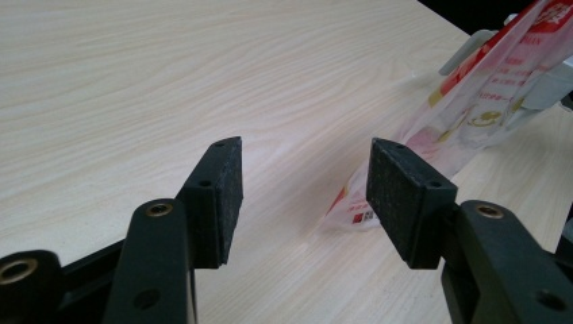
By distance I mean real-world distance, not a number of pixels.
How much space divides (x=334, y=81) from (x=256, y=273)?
23.6 centimetres

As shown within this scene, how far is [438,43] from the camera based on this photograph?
0.486 m

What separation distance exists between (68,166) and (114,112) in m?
0.057

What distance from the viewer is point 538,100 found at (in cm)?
27.7

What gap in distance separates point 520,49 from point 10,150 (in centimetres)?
29.1

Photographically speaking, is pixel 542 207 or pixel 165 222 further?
pixel 542 207

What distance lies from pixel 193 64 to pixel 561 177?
1.450 feet

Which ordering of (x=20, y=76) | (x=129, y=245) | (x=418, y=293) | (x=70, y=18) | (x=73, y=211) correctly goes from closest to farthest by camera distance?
(x=129, y=245) < (x=73, y=211) < (x=418, y=293) < (x=20, y=76) < (x=70, y=18)

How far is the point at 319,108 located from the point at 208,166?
9.13 inches

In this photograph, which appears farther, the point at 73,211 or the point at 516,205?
the point at 516,205

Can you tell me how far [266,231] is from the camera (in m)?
0.211

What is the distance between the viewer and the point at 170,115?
0.249 metres

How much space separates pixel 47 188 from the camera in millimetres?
189

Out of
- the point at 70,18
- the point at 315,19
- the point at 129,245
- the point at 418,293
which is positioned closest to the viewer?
the point at 129,245

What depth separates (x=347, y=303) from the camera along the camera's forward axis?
196 millimetres

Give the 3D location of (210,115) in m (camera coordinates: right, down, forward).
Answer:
(-0.068, -0.042, 0.261)

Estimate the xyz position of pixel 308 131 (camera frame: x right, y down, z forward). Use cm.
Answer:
(2.1, -2.9, 28.1)

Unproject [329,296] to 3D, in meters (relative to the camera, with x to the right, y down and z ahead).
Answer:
(0.028, 0.089, 0.195)

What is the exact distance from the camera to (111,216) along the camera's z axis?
0.188 m

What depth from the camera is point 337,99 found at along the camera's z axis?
0.323 m

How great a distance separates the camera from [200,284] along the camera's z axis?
179 mm

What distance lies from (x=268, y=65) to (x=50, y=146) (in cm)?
21.3

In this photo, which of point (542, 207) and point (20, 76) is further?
point (542, 207)
